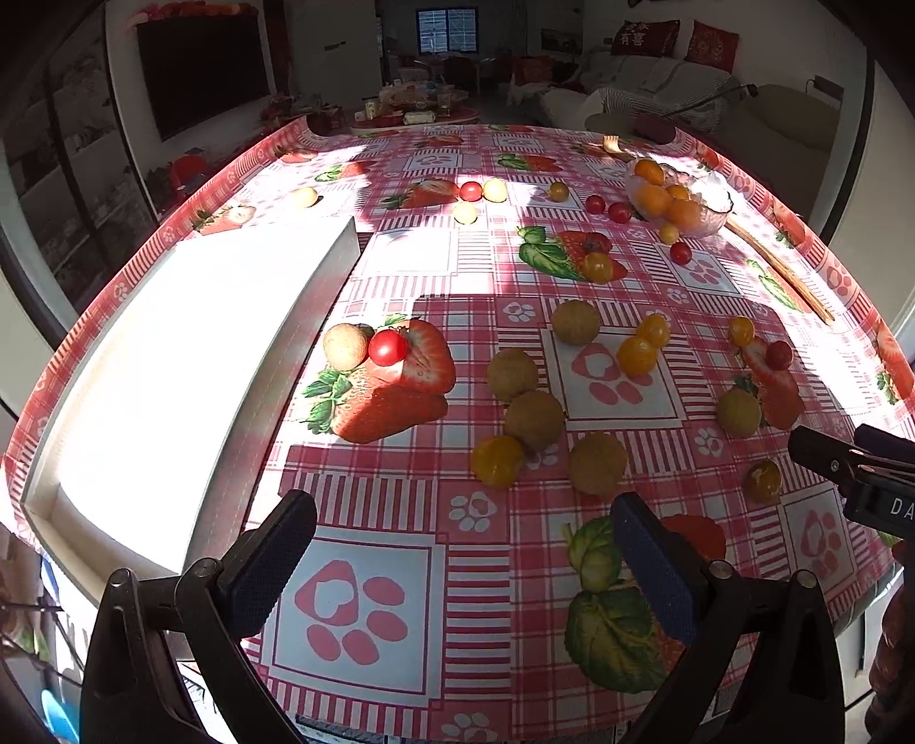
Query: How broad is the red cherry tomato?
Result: 21 mm
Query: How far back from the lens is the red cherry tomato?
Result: 177 mm
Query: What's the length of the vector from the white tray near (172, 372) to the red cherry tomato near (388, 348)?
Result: 160 mm
